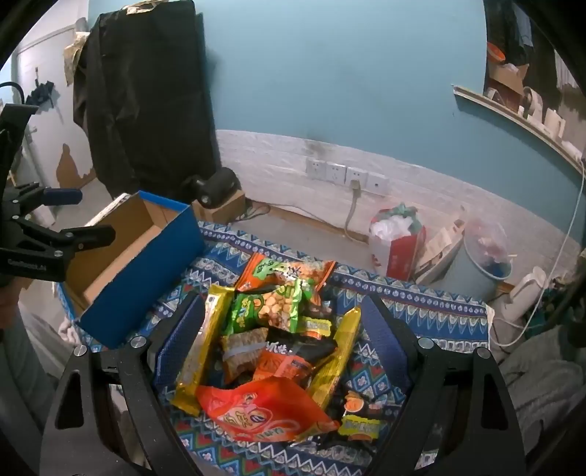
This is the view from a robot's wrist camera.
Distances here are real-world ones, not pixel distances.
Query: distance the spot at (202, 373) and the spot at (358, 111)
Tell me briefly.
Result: Straight line: 838 millimeters.
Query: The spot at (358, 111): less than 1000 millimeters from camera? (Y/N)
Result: Y
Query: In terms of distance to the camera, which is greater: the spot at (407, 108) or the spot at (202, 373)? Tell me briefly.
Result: The spot at (407, 108) is farther.
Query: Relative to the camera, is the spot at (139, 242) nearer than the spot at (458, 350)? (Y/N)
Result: N
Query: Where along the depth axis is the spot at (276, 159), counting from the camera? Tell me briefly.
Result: I'd estimate 973 millimeters.
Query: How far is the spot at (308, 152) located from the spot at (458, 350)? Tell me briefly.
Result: Somewhere around 838 millimeters.
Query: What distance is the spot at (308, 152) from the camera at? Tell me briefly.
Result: Somewhere near 879 millimeters.
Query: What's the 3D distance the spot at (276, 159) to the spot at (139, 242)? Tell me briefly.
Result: Best guess: 682 millimeters.
